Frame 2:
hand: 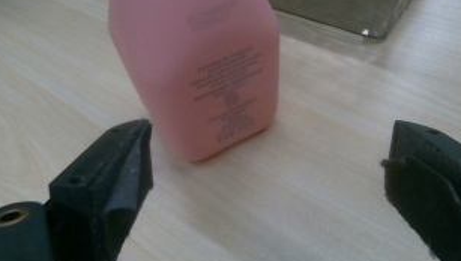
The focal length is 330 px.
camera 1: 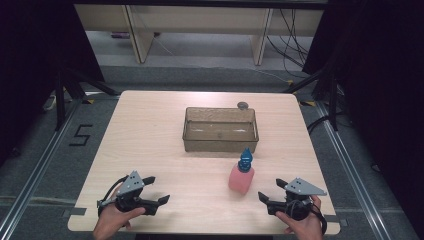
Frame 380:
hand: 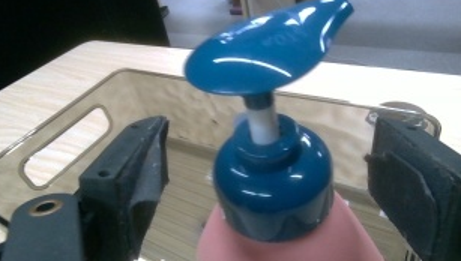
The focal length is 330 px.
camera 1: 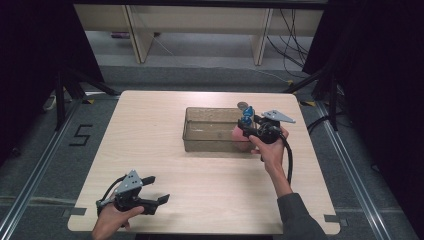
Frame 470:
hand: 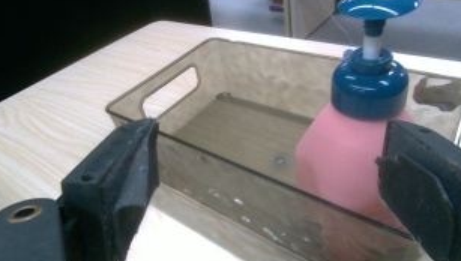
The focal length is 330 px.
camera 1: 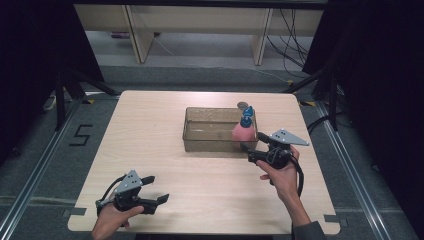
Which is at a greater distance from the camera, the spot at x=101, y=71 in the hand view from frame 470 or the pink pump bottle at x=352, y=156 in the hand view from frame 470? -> spot at x=101, y=71 in the hand view from frame 470
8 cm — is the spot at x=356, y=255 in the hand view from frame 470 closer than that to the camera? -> Nope
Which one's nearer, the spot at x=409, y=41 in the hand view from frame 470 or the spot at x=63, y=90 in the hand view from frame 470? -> spot at x=63, y=90 in the hand view from frame 470
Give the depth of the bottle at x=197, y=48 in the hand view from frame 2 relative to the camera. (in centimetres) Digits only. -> 12.4
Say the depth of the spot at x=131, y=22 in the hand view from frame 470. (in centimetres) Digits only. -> 137.7
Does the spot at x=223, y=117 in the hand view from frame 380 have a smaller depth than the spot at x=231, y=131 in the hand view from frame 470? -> Yep
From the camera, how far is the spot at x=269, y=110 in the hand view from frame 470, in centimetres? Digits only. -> 37.5
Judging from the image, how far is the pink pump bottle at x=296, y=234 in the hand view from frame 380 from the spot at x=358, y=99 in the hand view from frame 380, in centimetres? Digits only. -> 26.3
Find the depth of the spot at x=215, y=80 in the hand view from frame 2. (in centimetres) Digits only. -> 13.9
